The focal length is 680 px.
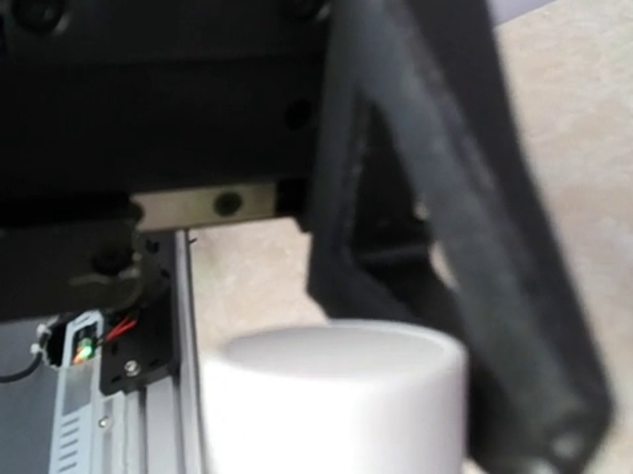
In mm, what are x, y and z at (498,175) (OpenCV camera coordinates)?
(19, -6, 70)

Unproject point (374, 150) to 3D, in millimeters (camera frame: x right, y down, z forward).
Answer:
(9, -13, 102)

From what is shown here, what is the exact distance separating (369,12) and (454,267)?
0.038m

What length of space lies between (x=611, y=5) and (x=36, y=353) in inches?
25.42

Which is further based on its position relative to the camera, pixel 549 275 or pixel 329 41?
pixel 329 41

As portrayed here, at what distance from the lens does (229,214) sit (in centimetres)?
13.2

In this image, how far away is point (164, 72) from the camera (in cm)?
10.4

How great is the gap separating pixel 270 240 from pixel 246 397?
1.701ft

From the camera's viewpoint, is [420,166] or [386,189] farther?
[386,189]

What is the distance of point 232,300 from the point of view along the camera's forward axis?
1.785ft

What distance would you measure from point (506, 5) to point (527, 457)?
0.744 meters

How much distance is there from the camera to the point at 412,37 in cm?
8.1

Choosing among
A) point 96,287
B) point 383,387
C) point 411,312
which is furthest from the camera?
point 96,287

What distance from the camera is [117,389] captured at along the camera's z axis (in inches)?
19.95

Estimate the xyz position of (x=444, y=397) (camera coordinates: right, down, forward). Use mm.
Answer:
(13, 16, 65)

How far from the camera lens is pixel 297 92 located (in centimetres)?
11.6

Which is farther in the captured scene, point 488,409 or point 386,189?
point 386,189

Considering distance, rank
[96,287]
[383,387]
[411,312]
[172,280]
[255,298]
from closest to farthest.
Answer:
[383,387]
[411,312]
[96,287]
[255,298]
[172,280]

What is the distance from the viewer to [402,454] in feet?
0.200

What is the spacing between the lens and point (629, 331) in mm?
375

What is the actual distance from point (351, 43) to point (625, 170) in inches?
16.94

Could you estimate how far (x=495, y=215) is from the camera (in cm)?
6.8

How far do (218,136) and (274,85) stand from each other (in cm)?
1.3
